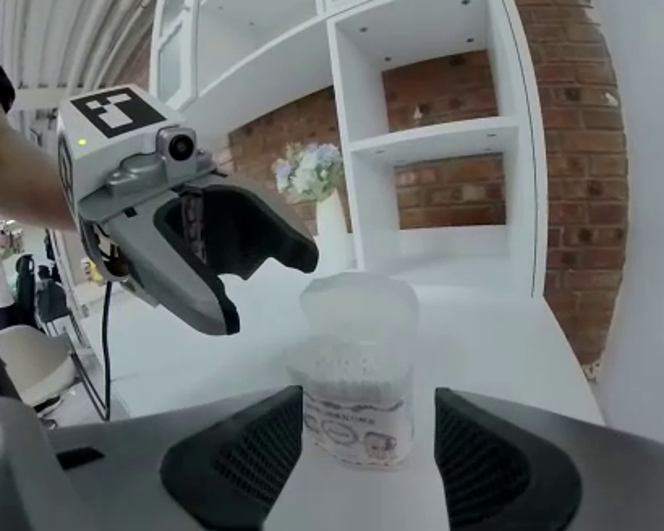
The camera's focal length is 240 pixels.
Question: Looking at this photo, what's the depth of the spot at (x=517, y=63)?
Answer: About 8.5in.

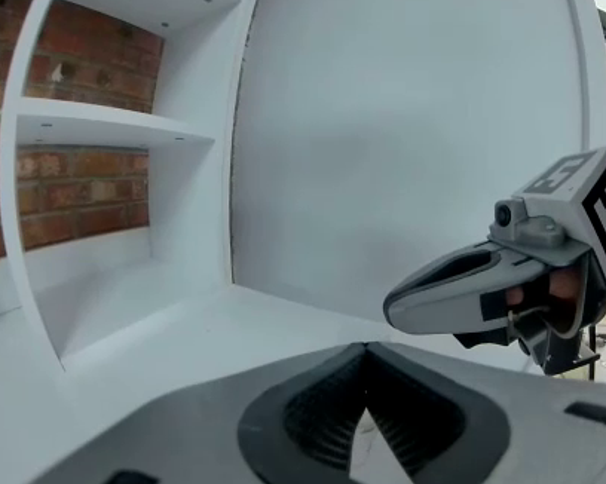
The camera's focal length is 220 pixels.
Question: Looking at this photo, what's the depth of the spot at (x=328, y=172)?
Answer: About 24.1in.

